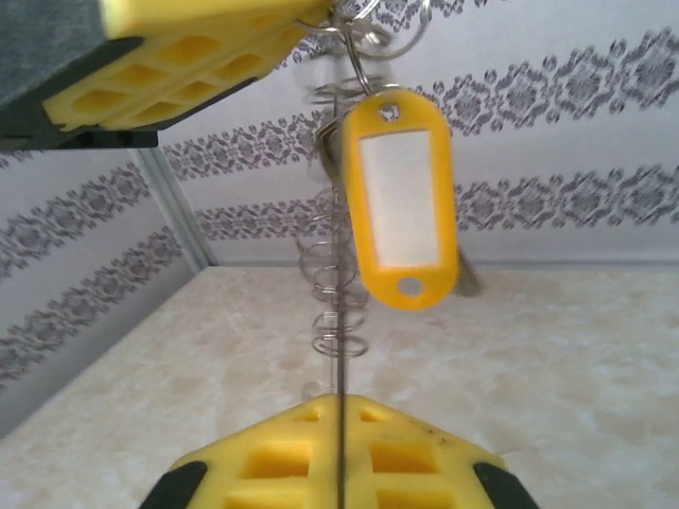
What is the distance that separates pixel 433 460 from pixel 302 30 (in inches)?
3.26

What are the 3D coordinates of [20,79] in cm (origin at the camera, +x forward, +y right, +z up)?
(6.6, -5.1, 2.9)

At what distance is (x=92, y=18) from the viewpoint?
0.199 feet

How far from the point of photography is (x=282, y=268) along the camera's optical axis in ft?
2.41

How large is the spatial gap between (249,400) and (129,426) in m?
0.16

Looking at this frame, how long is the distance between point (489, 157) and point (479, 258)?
145 millimetres

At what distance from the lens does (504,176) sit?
52.2 cm

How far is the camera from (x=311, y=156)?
2.095ft

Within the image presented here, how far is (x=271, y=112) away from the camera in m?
0.63

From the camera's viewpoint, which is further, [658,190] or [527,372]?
[658,190]

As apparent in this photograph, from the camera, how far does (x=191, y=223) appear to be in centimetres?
84.1

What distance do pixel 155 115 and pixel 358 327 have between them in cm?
45.4

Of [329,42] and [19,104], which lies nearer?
[19,104]

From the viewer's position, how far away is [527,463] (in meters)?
0.32

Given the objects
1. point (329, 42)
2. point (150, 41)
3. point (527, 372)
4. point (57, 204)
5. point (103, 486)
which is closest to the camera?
point (150, 41)

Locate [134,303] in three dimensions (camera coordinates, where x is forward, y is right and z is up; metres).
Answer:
(0.763, -0.378, -0.083)

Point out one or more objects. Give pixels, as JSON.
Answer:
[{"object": "yellow key tag", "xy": [403, 202]}, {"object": "keyring", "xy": [336, 318]}]

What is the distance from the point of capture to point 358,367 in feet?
1.54
